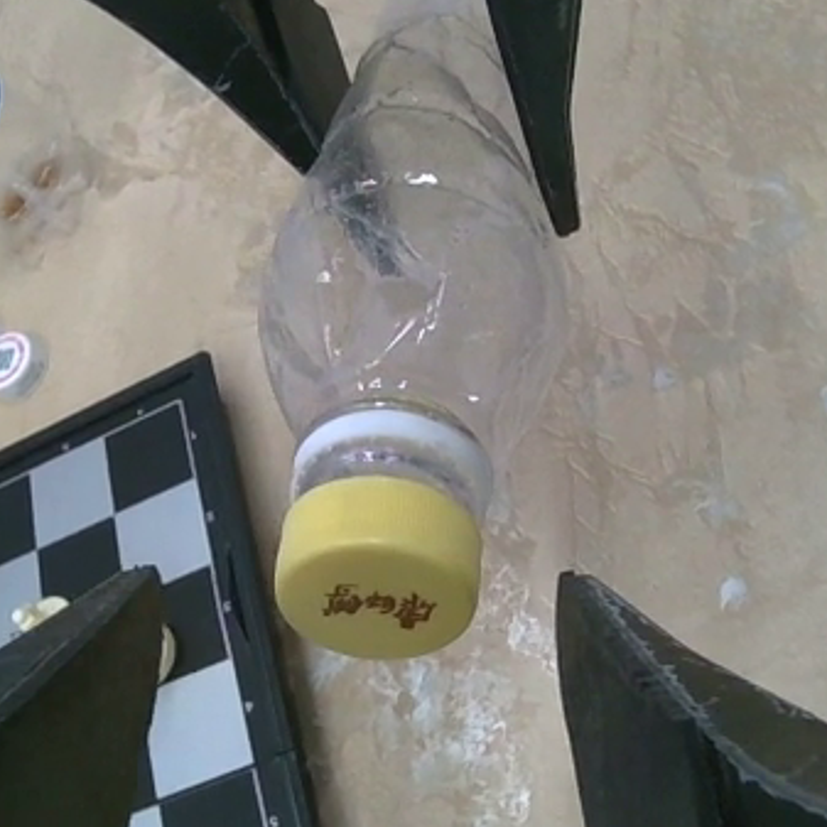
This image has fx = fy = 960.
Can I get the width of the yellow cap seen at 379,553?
2.8 centimeters
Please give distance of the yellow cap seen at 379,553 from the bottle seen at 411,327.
4.1 centimeters
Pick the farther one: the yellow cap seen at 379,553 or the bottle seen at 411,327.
the bottle
